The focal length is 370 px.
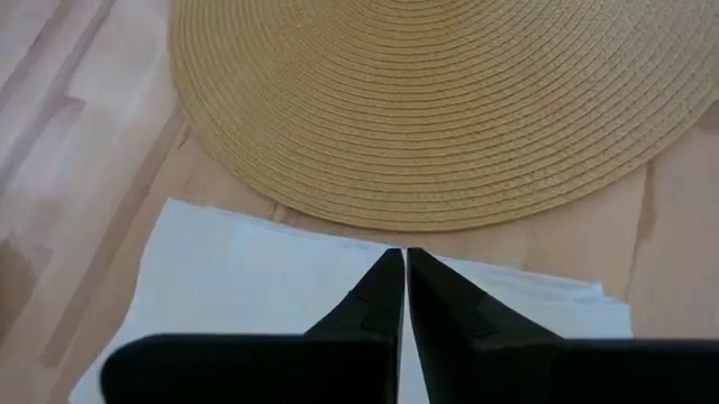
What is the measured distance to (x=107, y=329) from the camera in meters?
0.201

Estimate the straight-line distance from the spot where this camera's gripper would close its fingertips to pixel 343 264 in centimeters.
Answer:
8.5

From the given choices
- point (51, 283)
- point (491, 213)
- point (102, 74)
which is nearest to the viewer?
point (491, 213)

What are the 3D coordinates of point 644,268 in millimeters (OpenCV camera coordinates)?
(132, 30, 168)

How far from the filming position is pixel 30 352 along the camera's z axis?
8.02 inches

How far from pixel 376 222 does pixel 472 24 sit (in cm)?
14.0

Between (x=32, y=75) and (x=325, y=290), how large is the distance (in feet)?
0.939

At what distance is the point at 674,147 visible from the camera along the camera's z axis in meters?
0.183

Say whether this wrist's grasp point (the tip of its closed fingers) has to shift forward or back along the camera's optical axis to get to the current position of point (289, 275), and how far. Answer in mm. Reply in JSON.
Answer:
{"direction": "forward", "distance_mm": 84}

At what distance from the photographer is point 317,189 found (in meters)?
0.208

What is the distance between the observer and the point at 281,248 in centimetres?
19.9

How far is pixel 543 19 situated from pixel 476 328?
0.224 metres

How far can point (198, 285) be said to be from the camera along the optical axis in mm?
200

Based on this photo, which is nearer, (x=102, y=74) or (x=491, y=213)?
(x=491, y=213)

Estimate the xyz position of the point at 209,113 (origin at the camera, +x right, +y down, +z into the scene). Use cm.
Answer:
(-10.0, -6.0, 23.5)

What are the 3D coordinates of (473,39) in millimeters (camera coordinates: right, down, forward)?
(68, -101, 221)

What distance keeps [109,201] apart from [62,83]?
0.115 m

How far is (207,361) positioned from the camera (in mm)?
35

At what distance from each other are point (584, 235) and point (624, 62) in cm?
10.5

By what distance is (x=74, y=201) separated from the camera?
0.761ft

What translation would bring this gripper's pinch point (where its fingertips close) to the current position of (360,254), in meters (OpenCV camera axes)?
(-0.012, 0.006, 0.081)

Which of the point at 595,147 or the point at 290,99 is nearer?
the point at 595,147

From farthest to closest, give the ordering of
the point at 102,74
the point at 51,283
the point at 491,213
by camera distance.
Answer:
the point at 102,74 → the point at 51,283 → the point at 491,213

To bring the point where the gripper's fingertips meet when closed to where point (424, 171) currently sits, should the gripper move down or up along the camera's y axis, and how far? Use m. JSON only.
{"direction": "up", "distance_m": 0.038}

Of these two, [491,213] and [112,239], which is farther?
[112,239]

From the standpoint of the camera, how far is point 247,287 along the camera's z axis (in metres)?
0.195

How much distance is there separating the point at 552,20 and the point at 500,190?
11.5cm
